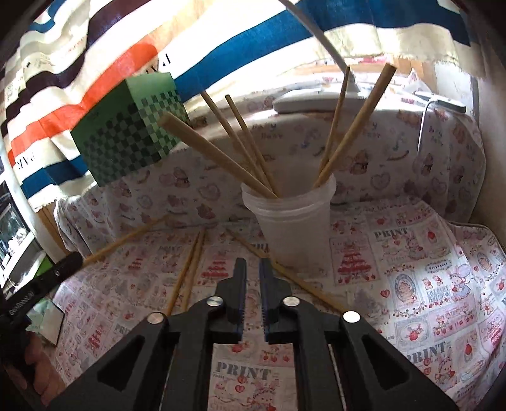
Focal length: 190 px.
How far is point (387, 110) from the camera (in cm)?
18.2
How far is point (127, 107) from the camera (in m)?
0.189
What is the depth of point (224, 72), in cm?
27.4
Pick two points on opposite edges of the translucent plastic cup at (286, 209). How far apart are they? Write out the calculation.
Physical span: about 12.0 cm
Endpoints: (283, 265), (289, 166)
Apparent span = sqrt((289 - 283)^2 + (265 - 166)^2) = 99 px
